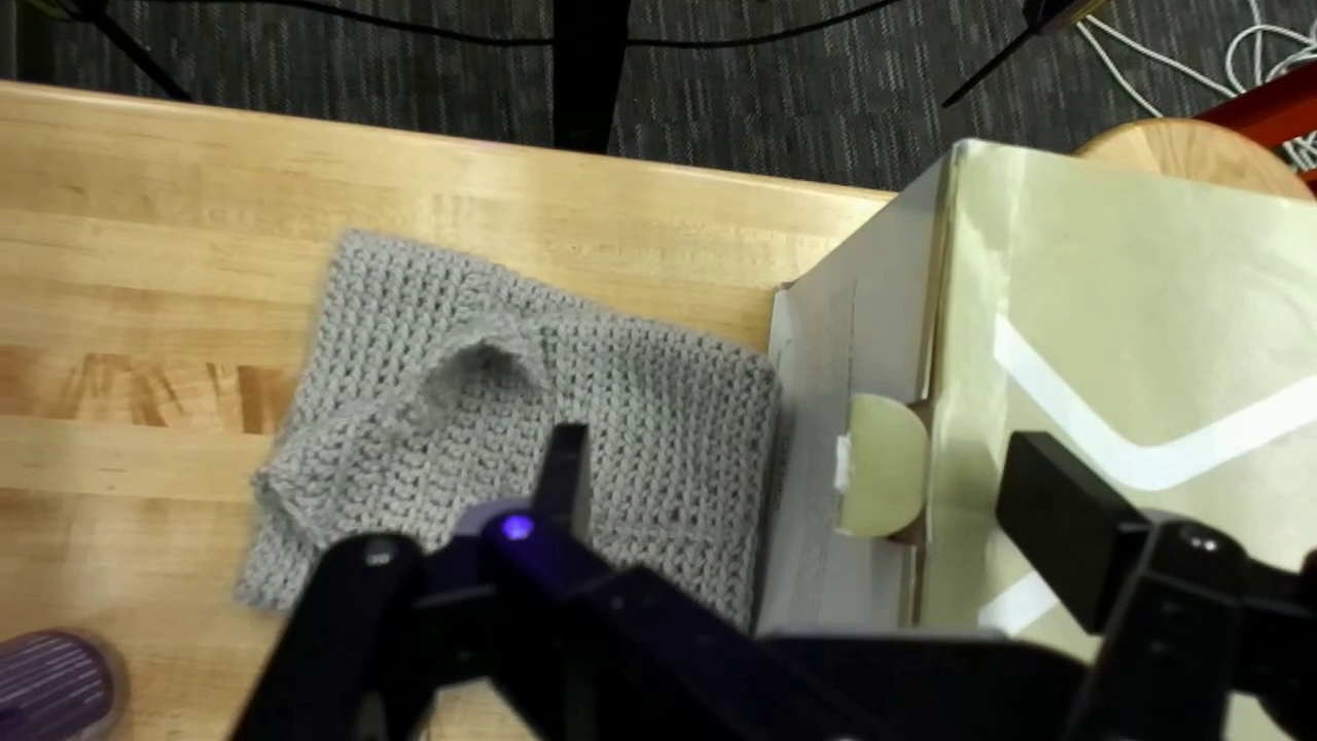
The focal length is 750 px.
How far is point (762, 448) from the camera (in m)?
0.279
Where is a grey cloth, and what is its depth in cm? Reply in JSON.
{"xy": [644, 422], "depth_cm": 28.4}
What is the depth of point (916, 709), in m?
0.083
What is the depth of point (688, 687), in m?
0.077
